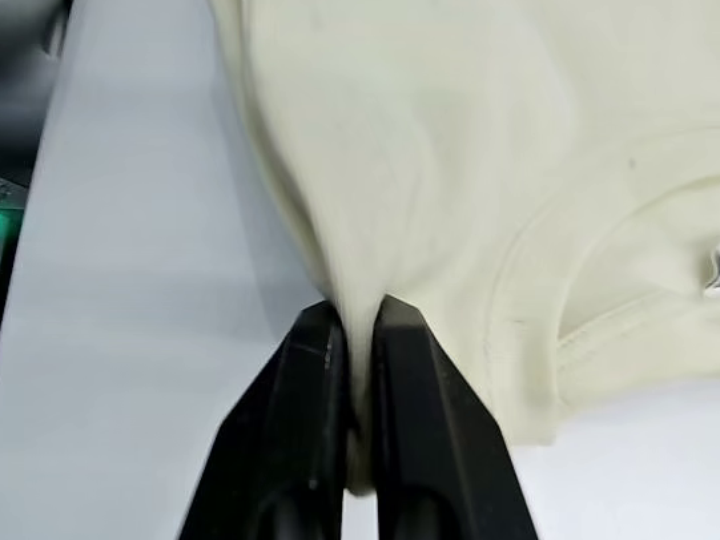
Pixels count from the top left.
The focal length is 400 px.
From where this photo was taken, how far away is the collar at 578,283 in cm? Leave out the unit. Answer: 11.5
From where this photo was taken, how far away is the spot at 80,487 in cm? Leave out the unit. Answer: 11.5
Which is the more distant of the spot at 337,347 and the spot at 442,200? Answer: spot at 442,200
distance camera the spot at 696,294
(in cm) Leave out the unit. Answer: 11.9
